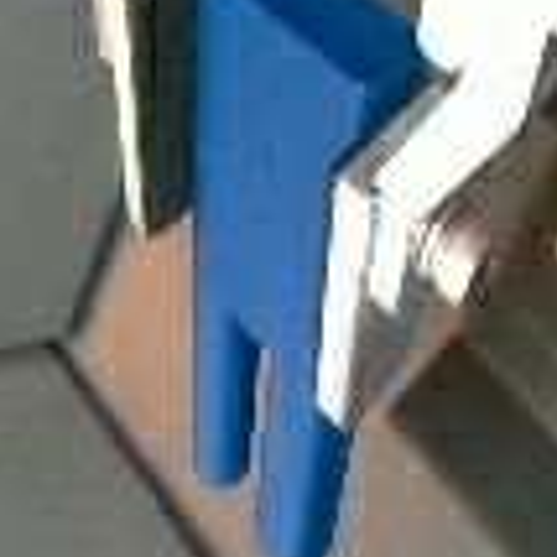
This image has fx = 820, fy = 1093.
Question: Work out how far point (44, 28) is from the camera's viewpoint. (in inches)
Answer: 15.4 in.

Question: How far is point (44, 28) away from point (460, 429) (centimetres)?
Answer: 23.7 cm.

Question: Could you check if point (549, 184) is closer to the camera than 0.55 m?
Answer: Yes.

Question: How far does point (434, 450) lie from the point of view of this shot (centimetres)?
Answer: 30.3 cm.

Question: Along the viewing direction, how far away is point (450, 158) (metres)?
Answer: 0.102 m.

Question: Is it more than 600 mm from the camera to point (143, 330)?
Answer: No.

